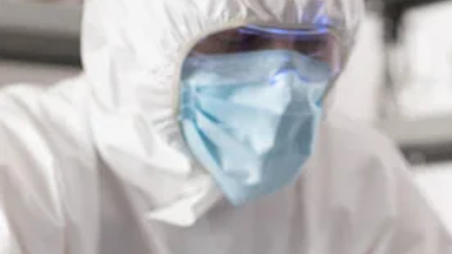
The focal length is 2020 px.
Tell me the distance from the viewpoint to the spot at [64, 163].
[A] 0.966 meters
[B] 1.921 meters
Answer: B
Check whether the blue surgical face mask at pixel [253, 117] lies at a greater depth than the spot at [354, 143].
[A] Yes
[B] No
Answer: B
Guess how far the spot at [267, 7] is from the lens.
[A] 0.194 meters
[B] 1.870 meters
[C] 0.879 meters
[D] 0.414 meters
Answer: B
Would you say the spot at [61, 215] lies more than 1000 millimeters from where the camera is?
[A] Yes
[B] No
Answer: A
